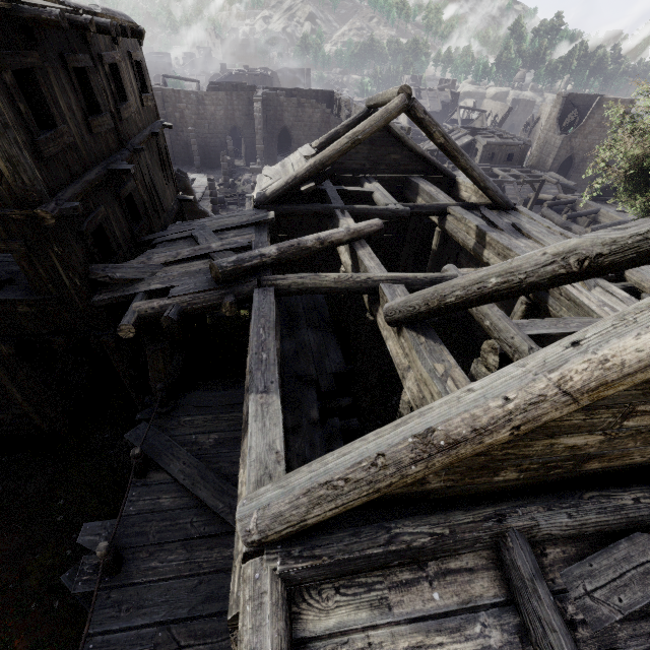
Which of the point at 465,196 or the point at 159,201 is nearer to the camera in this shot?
the point at 159,201

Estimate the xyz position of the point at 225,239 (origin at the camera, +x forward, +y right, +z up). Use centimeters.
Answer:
(816, -249, 216)

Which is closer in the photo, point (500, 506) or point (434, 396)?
point (500, 506)

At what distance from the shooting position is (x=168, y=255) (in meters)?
7.57

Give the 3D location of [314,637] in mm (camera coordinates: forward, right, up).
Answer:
(2465, -81, -2369)

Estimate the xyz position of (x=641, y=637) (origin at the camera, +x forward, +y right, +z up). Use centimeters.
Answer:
(262, 255, -251)

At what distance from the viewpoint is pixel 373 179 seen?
540 inches

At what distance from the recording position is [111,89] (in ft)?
28.6

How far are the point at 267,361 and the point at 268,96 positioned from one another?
123 feet

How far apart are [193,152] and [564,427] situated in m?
38.4

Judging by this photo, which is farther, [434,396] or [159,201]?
[159,201]

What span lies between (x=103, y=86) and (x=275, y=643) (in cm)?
1150

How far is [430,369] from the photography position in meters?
4.62

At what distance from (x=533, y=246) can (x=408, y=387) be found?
258 inches

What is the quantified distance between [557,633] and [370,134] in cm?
1036

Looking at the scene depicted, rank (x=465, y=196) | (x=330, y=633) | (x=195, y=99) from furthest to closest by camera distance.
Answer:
(x=195, y=99)
(x=465, y=196)
(x=330, y=633)

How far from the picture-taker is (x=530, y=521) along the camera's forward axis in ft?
9.80

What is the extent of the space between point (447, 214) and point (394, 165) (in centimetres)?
464

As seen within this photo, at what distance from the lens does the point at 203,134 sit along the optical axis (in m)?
34.5

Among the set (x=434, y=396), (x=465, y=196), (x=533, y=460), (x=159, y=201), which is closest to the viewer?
(x=533, y=460)

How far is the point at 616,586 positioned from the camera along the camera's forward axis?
9.05 ft

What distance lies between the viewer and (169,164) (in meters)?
13.3

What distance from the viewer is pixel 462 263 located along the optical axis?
49.1ft
